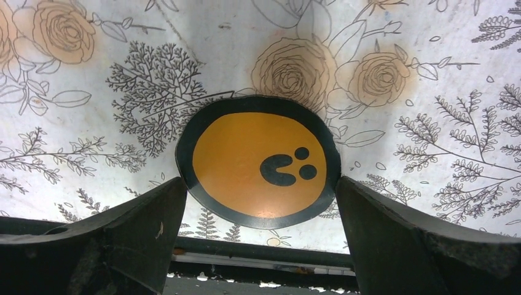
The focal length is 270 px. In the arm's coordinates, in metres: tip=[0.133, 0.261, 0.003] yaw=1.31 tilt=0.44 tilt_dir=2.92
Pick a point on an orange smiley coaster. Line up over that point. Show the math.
Orange smiley coaster: at (257, 157)
Going straight down, the gripper lands at: (261, 182)
Offset right in the image ≈ -0.001 m
Offset up in the image ≈ 0.016 m
Image right, in the arm's axes = (cos(yaw), sin(yaw)) = (cos(1.31), sin(1.31)) = (0.258, 0.966)
Image up, in the arm's axes = (-sin(yaw), cos(yaw)) = (-0.966, 0.258)
Move = offset right · image right + offset up · image up = -0.001 · (0.258, 0.966) + 0.016 · (-0.966, 0.258) = (-0.016, 0.003) m
New position = tip + move = (0.133, 0.261) + (-0.016, 0.003) = (0.117, 0.264) m
Distance to move = √((-0.016)² + 0.003²) = 0.016 m
Already lined up (within 0.02 m)? 0.016 < 0.02, so yes
